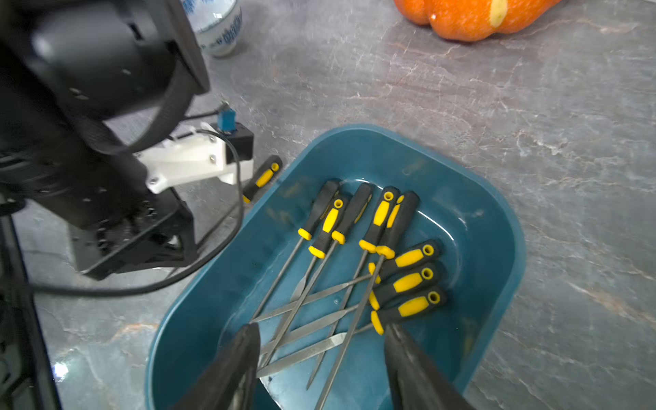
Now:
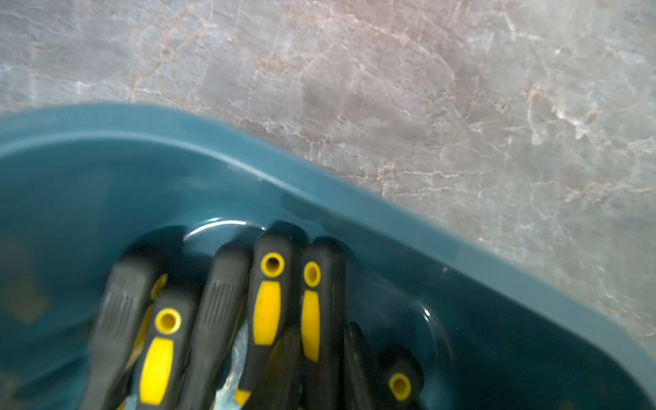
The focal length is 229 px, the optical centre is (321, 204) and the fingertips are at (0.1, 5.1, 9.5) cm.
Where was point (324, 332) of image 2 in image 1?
[397, 218]
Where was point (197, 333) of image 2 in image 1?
[347, 210]
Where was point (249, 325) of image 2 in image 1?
[372, 216]
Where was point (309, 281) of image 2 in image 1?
[398, 201]
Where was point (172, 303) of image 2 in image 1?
[340, 198]
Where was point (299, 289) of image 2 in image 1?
[394, 204]
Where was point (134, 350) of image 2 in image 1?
[324, 213]
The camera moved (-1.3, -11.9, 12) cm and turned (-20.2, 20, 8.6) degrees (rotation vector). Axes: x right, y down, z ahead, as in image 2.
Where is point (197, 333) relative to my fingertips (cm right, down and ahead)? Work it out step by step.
Match in image 1: (347, 210)
Lens distortion: small
With the camera's turn undone = (347, 210) rotated by (20.2, -20, -8.6) degrees = (259, 127)
Shift in y = 127 - 333 = -206 px
Pixels from centre = 127 - 204 = -77 px
Depth = (focal length * move down - pixels from centre * move ahead) / shift = (229 * (-11.9) - (-77) * 12) / (-206) = (-2725.1 - (-924)) / (-206) = -1801.1 / (-206) = 8.7 cm
Right of the camera ~ -4.7 cm
Down from the camera ~ 4.6 cm
Offset = (right, down, depth) - fingertips = (-4.7, 4.6, 8.7) - (0.1, 5.1, 9.5) = (-4.8, -0.5, -0.8) cm
Would closing now pinch that exact spot? maybe
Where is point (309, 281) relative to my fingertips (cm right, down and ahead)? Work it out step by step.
Match in image 1: (398, 201)
Lens distortion: small
With the camera's turn undone = (398, 201) rotated by (20.2, -20, -8.6) degrees = (310, 112)
Shift in y = 112 - 281 = -169 px
Pixels from centre = 112 - 204 = -92 px
Depth = (focal length * move down - pixels from centre * move ahead) / shift = (229 * (-11.9) - (-92) * 12) / (-169) = (-2725.1 - (-1104)) / (-169) = -1621.1 / (-169) = 9.6 cm
Right of the camera ~ -0.5 cm
Down from the camera ~ 3.0 cm
Offset = (right, down, depth) - fingertips = (-0.5, 3.0, 9.6) - (0.1, 5.1, 9.5) = (-0.6, -2.1, 0.1) cm
Would closing now pinch that exact spot? maybe
